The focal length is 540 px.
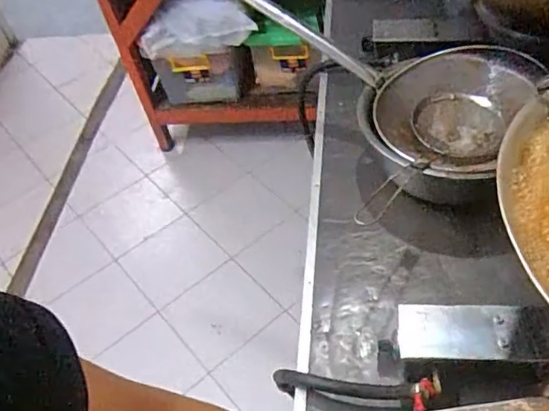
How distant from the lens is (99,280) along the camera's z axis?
199.2cm

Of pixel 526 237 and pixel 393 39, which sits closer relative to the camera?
pixel 526 237

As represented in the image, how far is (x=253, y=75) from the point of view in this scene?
6.936 feet

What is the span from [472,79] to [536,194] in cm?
47.0

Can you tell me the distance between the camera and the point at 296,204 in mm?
2069

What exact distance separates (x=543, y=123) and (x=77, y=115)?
7.509 feet

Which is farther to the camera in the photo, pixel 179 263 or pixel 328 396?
pixel 179 263

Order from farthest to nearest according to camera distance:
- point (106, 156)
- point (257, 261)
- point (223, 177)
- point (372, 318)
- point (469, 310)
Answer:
1. point (106, 156)
2. point (223, 177)
3. point (257, 261)
4. point (372, 318)
5. point (469, 310)

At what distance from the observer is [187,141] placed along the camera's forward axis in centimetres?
232.2

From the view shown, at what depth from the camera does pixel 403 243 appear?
2.968 ft

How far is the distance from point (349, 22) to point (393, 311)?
44.76 inches

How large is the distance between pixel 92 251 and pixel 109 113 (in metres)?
0.653

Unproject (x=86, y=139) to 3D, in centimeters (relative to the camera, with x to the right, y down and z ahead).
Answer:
(-82.0, -29.3, 252.7)

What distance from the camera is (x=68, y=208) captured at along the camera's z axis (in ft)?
7.340

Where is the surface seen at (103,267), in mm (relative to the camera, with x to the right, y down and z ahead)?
(-601, 223, 2025)

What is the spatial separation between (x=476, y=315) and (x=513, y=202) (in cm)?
21.3

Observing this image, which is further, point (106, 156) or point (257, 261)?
point (106, 156)

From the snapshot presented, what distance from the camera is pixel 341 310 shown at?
0.834 m

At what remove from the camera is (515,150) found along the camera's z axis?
2.038ft

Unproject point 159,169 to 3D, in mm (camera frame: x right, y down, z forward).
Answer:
(-457, -146, 2265)

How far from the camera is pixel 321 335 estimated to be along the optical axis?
80.6cm

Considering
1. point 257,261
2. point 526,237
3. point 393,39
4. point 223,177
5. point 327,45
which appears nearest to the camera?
point 526,237

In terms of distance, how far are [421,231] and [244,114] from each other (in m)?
1.422
